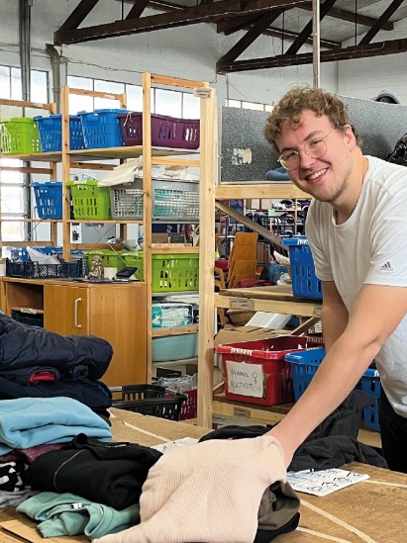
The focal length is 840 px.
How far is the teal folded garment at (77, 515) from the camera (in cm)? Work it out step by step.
Opposite edges: (15, 510), (139, 514)
Physical size ≈ 20.7 cm
Size in the image = √((139 − 15)² + (514 − 510)²) = 124 px
Depth = focal length × physical size / size in the image = 840 × 20.7 / 124 = 140.2 cm
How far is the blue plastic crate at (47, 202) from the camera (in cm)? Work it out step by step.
Opposite edges: (46, 181), (46, 219)
Physical size ≈ 32.9 cm
Size in the image = 219 − 181 = 38 px
Depth = focal length × physical size / size in the image = 840 × 32.9 / 38 = 727.3 cm
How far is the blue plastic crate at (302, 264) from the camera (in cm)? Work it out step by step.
Opposite edges: (297, 236), (308, 299)
Physical size ≈ 26.3 cm
Size in the image = √((308 − 297)² + (299 − 236)²) = 64 px
Depth = focal length × physical size / size in the image = 840 × 26.3 / 64 = 345.2 cm
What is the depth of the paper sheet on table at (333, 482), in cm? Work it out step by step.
Opposite edges: (287, 481), (369, 477)
Physical size ≈ 16.5 cm
Size in the image = √((369 − 287)² + (481 − 477)²) = 82 px
Depth = focal length × physical size / size in the image = 840 × 16.5 / 82 = 169.0 cm
